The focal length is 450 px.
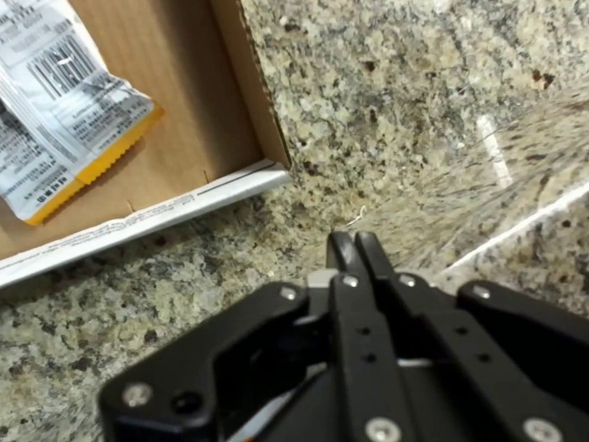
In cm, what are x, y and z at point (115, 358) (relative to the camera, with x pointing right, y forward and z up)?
(-10.7, 26.5, -8.2)

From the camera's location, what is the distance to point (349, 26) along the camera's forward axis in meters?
0.27

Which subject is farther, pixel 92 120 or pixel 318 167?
pixel 318 167

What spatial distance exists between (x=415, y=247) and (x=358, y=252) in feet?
0.19

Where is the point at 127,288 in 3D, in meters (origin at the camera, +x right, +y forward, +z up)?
(-0.098, 0.259, -0.039)

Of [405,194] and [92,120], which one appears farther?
[405,194]

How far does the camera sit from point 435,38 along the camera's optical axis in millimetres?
284

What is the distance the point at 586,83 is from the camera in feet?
0.99

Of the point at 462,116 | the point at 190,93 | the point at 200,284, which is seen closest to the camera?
the point at 190,93

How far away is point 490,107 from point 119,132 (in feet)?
0.77

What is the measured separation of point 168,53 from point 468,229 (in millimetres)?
175

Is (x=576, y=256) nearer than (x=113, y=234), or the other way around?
(x=576, y=256)

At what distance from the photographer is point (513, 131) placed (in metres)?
0.29

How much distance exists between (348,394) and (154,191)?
199mm

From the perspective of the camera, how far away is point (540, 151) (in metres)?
0.25

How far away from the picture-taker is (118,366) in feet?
0.87

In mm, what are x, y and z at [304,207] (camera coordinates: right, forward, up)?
(6, 280, 9)

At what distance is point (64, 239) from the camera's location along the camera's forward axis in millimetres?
232

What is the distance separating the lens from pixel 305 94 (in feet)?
0.88

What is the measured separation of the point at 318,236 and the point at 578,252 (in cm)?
13.8

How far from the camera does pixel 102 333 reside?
260mm

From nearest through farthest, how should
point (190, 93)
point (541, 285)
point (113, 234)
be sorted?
point (541, 285)
point (113, 234)
point (190, 93)

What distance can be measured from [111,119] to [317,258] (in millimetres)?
142
